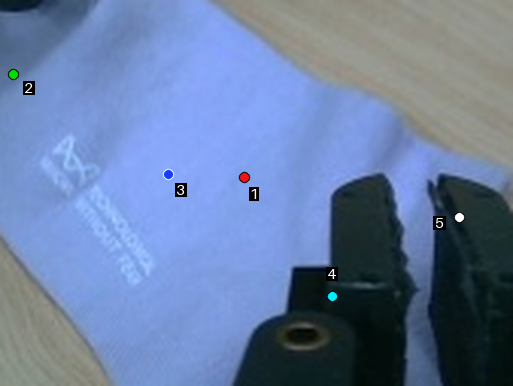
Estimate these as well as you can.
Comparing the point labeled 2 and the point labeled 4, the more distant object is the point labeled 2.
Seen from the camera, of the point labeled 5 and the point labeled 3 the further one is the point labeled 3.
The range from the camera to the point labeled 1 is 0.164 metres.
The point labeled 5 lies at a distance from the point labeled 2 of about 0.142 metres.
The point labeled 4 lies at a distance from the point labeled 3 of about 0.101 metres.
